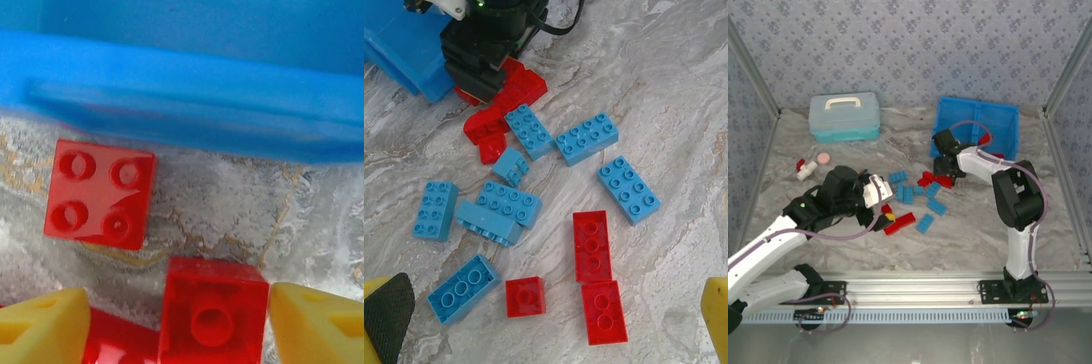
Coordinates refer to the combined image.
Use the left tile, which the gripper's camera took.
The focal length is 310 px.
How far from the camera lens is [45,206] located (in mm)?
114

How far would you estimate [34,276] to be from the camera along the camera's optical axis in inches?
4.53

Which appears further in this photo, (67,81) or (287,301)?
(287,301)

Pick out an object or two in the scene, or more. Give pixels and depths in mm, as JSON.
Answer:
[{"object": "studded red brick", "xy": [100, 190], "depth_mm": 95}, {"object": "upside-down red brick", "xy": [214, 317], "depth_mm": 97}, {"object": "tray wall", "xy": [198, 97], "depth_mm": 60}]

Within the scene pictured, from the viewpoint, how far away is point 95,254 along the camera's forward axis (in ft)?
0.378

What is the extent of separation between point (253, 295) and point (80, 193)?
0.062 metres

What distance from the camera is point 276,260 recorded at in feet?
0.381

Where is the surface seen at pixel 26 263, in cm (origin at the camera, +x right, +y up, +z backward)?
(-5.9, -3.1, -11.5)

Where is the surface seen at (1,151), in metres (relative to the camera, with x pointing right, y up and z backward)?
(-0.068, 0.012, -0.113)

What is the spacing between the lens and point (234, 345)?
0.313 feet

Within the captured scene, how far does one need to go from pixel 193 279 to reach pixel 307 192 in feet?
0.179

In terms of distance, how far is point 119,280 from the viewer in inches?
4.55

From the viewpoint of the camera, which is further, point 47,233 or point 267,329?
point 267,329

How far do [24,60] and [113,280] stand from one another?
0.274 ft

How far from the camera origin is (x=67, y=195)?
9.5cm

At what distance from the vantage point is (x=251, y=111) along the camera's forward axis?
61 mm

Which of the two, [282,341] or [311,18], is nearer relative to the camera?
[282,341]

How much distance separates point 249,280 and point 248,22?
8.9 centimetres
